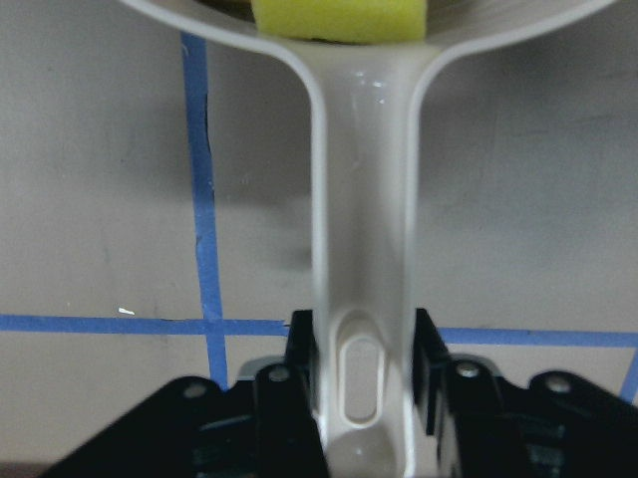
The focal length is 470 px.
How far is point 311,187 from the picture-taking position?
0.712 ft

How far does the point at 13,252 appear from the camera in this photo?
0.227m

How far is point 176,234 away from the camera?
8.86 inches

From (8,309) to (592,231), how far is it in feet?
0.975

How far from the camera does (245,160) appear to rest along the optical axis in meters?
0.212

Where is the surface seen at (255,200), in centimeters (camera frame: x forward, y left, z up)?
(21.9, 3.3, 1.7)

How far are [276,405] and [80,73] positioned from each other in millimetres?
172

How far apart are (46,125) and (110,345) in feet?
0.379

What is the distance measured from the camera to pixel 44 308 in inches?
9.41

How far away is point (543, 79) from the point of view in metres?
0.200

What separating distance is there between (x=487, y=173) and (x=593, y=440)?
14.4 cm

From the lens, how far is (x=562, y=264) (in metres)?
0.234

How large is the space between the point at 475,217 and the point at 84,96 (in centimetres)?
18.4

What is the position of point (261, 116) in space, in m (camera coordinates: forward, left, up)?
(0.204, 0.029, 0.053)

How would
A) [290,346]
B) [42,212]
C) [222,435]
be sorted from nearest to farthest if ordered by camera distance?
1. [222,435]
2. [290,346]
3. [42,212]

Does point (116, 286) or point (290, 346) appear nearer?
point (290, 346)

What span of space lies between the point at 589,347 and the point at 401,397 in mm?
158

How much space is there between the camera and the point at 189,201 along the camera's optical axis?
0.718 feet

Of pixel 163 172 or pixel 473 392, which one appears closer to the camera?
pixel 473 392

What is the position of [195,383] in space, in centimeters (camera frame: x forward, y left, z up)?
(10.5, 2.9, -3.3)

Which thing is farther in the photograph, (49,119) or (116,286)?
(116,286)

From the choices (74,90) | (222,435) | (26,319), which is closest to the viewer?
(222,435)

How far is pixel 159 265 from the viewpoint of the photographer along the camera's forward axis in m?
0.231
